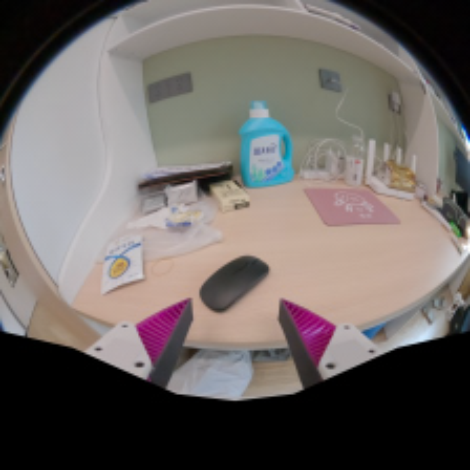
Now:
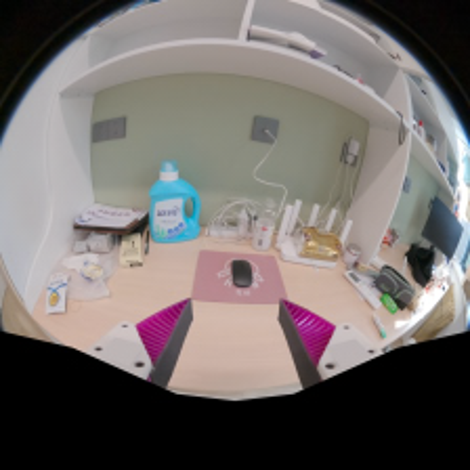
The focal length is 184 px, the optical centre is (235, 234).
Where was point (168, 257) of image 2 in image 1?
[274, 196]
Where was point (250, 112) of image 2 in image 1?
[315, 66]
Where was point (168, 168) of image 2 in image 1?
[259, 106]
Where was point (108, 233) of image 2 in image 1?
[193, 181]
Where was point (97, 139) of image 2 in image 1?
[155, 99]
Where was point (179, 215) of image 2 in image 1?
[277, 152]
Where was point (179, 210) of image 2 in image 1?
[277, 148]
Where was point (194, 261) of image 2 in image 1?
[303, 196]
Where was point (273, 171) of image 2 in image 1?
[345, 115]
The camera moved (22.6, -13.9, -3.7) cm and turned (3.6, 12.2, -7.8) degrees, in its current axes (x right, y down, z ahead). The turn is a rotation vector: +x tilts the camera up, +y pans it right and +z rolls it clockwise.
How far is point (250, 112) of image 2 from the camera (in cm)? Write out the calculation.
Match in image 1: (315, 66)
Lens distortion: too large to triangulate
Depth by eye ≈ 52.5 cm
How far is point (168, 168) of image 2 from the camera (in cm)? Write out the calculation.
Match in image 1: (259, 106)
Lens distortion: too large to triangulate
Depth by eye ≈ 51.0 cm
